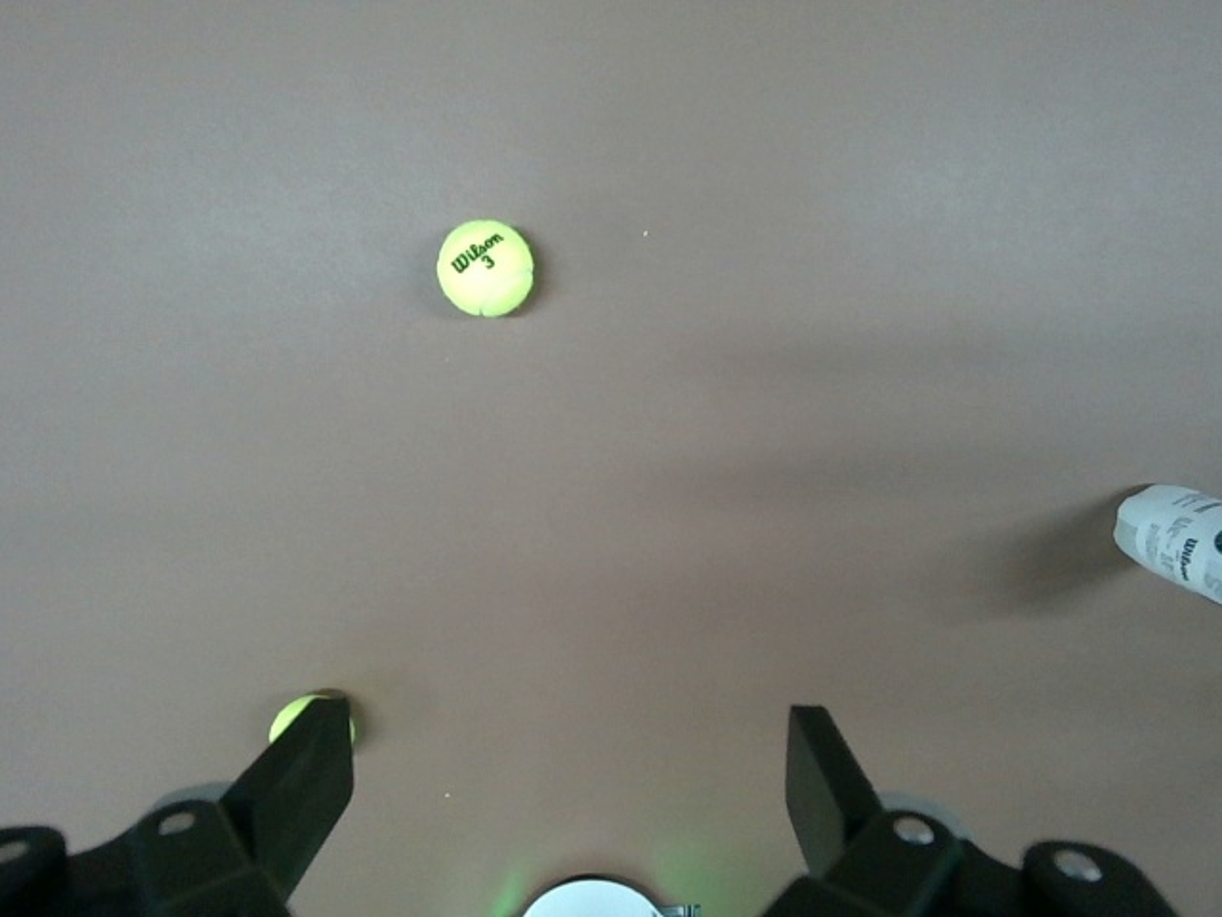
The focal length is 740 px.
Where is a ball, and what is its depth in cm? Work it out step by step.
Pixel: (485, 266)
Endpoints: (485, 220), (485, 316)
Size in pixels = 316 - 220 = 96 px
Real size ≈ 6.6 cm
Depth = focal length * real size / size in pixels = 740 * 6.6 / 96 = 50.9 cm
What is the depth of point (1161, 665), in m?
0.680
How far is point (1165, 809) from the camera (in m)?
0.719
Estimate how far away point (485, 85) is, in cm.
53.9
